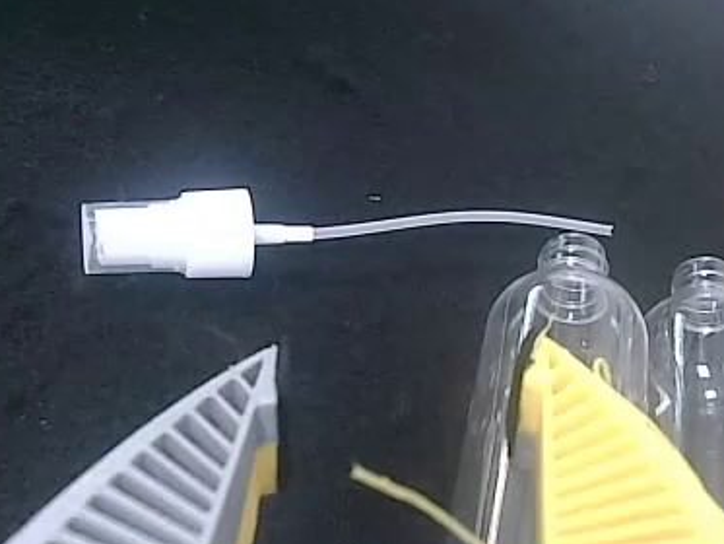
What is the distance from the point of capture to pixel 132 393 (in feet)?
0.684

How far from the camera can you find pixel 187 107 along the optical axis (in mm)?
272

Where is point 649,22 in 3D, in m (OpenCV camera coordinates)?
(0.126, -0.109, 0.381)

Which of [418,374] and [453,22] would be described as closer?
[418,374]

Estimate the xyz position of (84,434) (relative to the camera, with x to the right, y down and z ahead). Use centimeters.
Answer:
(-6.1, 3.6, 19.9)

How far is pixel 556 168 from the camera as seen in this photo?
30.1 cm

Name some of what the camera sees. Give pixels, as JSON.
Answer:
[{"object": "bottle", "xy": [567, 302]}]

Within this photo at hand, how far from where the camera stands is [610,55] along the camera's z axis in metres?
0.356

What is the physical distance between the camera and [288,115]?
28.3cm

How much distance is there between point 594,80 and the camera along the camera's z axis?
13.45 inches

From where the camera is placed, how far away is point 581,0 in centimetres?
37.8

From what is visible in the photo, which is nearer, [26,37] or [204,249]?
[204,249]

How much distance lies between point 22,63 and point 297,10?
0.100m

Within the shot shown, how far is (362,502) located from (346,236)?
8.1cm

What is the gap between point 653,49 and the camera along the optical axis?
36.8 centimetres

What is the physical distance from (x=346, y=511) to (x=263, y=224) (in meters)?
0.087

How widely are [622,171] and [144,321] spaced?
17.7 centimetres

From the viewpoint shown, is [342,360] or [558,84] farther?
[558,84]
